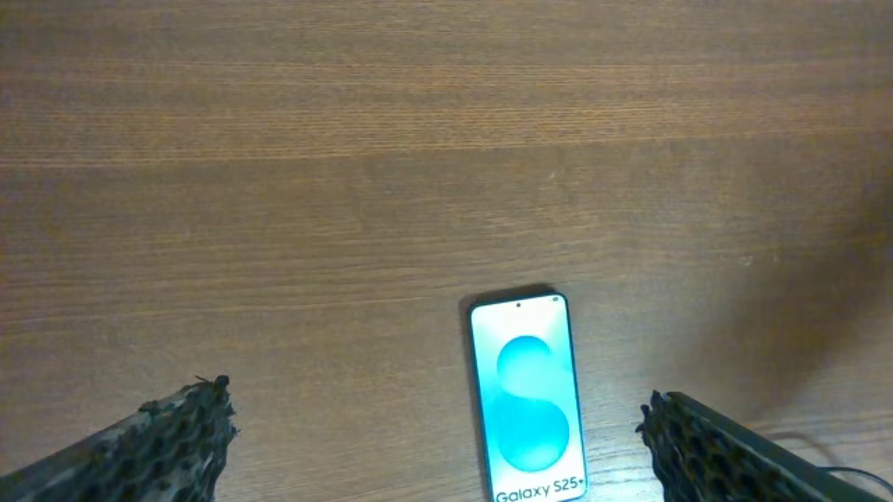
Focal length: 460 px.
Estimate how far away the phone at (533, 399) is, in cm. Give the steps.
Physical size ≈ 7.5 cm
Endpoints: (480, 405), (578, 394)
Apparent size = √((578 - 480)² + (405 - 394)²) = 99 px
Distance = focal length · physical size / apparent size = 460 · 7.5 / 99 = 34.8 cm
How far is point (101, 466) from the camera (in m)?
0.068
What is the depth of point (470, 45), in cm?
33.1
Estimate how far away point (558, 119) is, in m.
0.343
